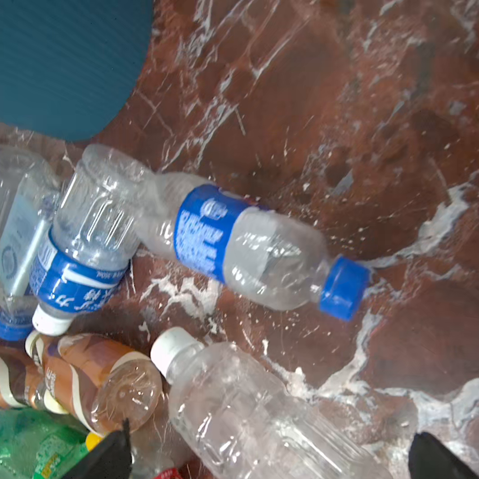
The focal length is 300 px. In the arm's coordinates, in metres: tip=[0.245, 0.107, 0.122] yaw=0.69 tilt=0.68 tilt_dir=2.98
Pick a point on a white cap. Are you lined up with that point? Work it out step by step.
White cap: pixel (50, 324)
Going straight down, the gripper lands at: (346, 359)
Gap right in the image ~ -0.247 m
Gap up in the image ~ 0.010 m
Image right, in the arm's axes = (cos(yaw), sin(yaw)) = (cos(0.69), sin(0.69)) = (0.771, 0.637)
Image up, in the arm's axes = (-sin(yaw), cos(yaw)) = (-0.637, 0.771)
Move = gap right * image right + gap up * image up = -0.247 * (0.771, 0.637) + 0.010 * (-0.637, 0.771) = (-0.197, -0.150) m
New position = tip + move = (0.245, 0.107) + (-0.197, -0.150) = (0.048, -0.043) m
Length of the move = sqrt((-0.197)**2 + (-0.150)**2) = 0.248 m
Lined up (within 0.02 m)? 0.248 >= 0.02, so no
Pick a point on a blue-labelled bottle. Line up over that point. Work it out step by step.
Blue-labelled bottle: pixel (89, 246)
Going straight down, the gripper lands at: (346, 359)
Gap right in the image ~ -0.177 m
Gap up in the image ~ 0.071 m
Image right, in the arm's axes = (cos(yaw), sin(yaw)) = (cos(0.69), sin(0.69)) = (0.771, 0.637)
Image up, in the arm's axes = (-sin(yaw), cos(yaw)) = (-0.637, 0.771)
Move = gap right * image right + gap up * image up = -0.177 * (0.771, 0.637) + 0.071 * (-0.637, 0.771) = (-0.182, -0.058) m
New position = tip + move = (0.245, 0.107) + (-0.182, -0.058) = (0.063, 0.049) m
Length of the move = sqrt((-0.182)**2 + (-0.058)**2) = 0.191 m
Lined up to begin with (within 0.02 m)? 0.191 >= 0.02, so no
